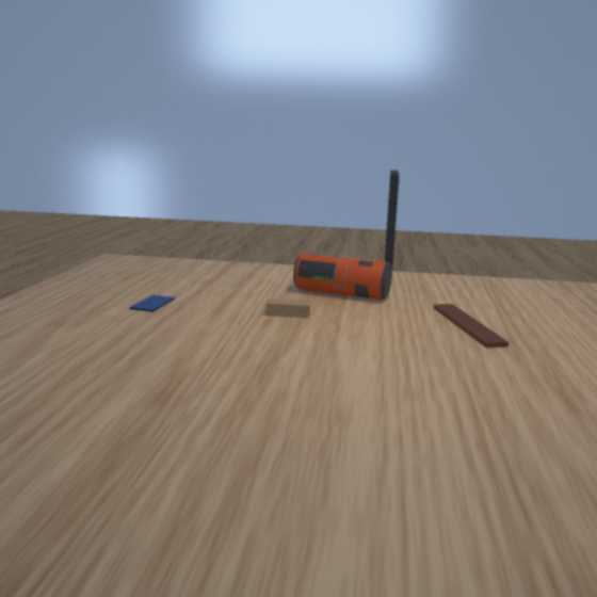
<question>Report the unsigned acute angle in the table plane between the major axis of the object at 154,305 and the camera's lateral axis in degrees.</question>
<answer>76°.</answer>
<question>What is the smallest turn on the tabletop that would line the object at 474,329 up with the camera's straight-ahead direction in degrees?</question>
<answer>11°.</answer>
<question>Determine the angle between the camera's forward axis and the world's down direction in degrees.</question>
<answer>74°.</answer>
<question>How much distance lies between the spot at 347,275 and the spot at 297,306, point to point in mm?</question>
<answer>112 mm.</answer>
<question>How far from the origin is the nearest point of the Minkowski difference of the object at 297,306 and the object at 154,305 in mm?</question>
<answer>134 mm.</answer>
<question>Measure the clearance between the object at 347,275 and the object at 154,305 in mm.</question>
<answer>169 mm.</answer>
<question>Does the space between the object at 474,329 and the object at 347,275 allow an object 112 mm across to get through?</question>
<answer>No.</answer>
